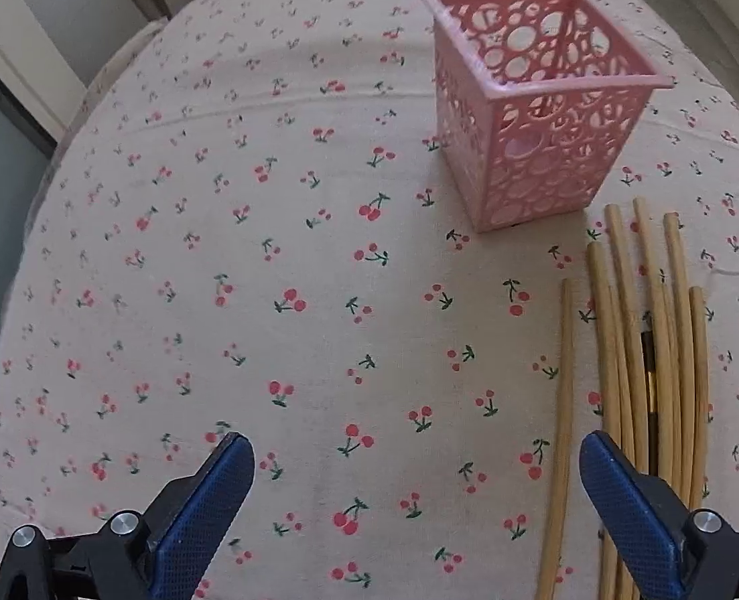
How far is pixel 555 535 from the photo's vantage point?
0.466 ft

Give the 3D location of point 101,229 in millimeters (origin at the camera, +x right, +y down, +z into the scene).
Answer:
(-180, -49, 230)

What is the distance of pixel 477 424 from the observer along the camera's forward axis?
0.541 feet

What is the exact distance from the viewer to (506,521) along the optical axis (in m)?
0.15

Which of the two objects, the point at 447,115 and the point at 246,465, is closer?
the point at 246,465

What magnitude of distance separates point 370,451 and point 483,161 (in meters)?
0.13

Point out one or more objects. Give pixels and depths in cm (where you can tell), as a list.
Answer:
- single chopstick (563, 415): 15.8 cm
- cherry-print tablecloth (260, 303): 19.6 cm
- pink perforated holder (545, 101)

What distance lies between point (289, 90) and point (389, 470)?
9.20 inches

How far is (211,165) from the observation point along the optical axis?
23.2cm

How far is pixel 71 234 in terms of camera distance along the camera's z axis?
0.23 metres

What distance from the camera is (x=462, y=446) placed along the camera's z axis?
0.16 meters

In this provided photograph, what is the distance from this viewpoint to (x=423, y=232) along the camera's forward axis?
0.650ft

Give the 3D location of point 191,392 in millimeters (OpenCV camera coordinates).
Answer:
(-88, 43, 185)

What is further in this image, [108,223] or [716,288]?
[108,223]

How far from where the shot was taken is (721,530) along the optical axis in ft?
0.16

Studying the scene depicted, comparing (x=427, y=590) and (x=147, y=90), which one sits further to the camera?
(x=147, y=90)

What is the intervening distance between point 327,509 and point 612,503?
0.12m

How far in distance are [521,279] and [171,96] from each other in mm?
282
